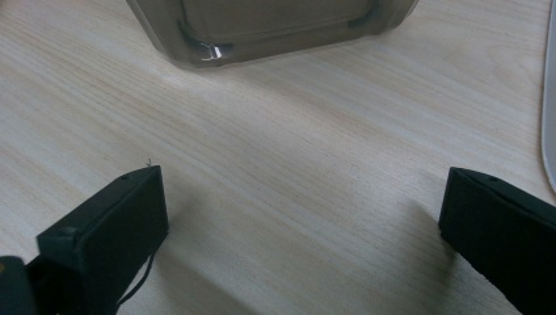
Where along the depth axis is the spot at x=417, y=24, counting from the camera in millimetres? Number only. 143
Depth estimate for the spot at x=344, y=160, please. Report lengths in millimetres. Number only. 109
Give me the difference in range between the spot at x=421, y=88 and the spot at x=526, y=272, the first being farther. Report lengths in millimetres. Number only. 64
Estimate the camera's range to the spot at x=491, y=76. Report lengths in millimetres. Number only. 128
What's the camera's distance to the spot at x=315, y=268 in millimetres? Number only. 92
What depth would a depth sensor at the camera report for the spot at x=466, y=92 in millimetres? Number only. 123
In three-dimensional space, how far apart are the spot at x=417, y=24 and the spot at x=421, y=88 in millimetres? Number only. 42
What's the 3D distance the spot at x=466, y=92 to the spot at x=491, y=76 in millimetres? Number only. 17
